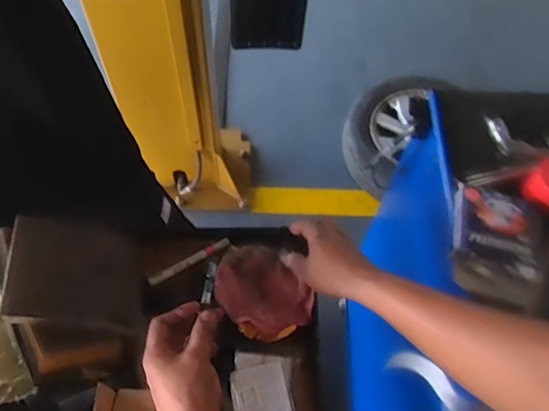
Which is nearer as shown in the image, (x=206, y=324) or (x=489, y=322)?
(x=489, y=322)

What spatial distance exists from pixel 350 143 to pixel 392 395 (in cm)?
88.4

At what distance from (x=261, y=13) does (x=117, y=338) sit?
0.875 m

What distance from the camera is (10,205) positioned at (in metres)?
0.658

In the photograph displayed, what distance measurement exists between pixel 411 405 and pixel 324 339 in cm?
26.7

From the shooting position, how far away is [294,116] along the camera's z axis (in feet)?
6.227

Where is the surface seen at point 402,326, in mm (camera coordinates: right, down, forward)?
(129, 125, 502)

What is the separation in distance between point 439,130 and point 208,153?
1021mm

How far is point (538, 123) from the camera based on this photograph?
79.1 centimetres

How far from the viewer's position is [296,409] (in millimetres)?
636

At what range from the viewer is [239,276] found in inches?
28.69

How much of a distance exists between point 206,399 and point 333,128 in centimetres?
153.4

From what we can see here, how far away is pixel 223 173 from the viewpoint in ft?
5.502

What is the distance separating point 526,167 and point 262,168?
4.501 feet

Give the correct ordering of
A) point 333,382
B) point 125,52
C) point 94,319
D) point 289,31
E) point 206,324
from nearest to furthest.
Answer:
point 206,324, point 94,319, point 289,31, point 333,382, point 125,52

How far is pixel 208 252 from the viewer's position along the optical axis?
770 mm

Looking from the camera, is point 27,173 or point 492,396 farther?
point 27,173

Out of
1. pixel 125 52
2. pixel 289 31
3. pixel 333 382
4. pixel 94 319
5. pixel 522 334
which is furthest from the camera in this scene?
pixel 125 52

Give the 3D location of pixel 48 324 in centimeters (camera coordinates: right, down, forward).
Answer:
(-27.3, 14.4, 57.2)

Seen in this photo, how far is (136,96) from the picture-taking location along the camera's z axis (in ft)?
5.483

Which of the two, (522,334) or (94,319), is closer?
(522,334)

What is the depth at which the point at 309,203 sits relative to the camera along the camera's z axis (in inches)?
65.84

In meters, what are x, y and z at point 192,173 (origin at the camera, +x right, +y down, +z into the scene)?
(-0.290, -0.110, 1.692)
